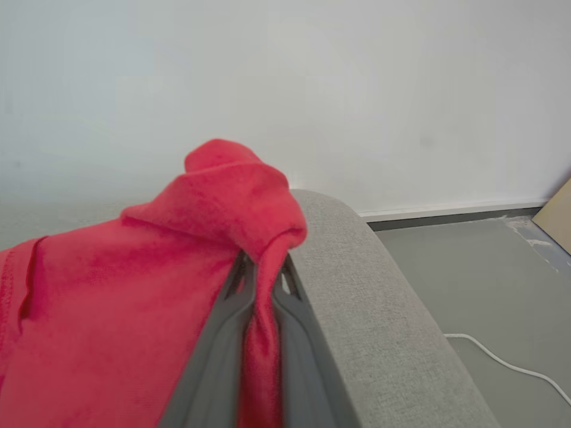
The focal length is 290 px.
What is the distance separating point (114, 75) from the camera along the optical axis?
38.8 centimetres

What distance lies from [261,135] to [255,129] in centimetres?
1.7

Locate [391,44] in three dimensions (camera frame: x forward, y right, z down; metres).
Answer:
(0.460, 0.164, -0.263)

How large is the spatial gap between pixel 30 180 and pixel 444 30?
72.2 centimetres

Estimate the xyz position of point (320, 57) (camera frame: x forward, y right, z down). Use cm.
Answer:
(44.8, 5.2, -23.8)

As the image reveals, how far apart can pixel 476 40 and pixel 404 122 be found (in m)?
0.167

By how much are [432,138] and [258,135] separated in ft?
1.218

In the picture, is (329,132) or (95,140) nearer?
(95,140)

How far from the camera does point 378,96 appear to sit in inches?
20.55

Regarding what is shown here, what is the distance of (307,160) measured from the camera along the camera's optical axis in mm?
594

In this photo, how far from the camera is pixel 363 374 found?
0.212 m

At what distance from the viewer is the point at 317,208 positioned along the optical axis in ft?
1.173

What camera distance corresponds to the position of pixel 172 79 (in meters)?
0.413

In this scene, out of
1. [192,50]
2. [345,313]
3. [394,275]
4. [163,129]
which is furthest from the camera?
[163,129]

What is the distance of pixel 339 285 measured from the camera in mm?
267

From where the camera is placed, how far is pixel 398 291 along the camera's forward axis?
0.279 meters

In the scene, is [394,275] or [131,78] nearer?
[394,275]

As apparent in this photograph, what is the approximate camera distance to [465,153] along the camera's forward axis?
2.279 ft

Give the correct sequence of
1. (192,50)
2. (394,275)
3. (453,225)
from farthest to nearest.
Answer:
(453,225) → (192,50) → (394,275)

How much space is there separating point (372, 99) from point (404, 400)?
465mm

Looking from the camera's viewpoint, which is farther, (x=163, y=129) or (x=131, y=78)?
(x=163, y=129)

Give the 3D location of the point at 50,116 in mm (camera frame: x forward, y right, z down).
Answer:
(402, -347, -145)

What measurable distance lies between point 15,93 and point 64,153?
0.347 feet
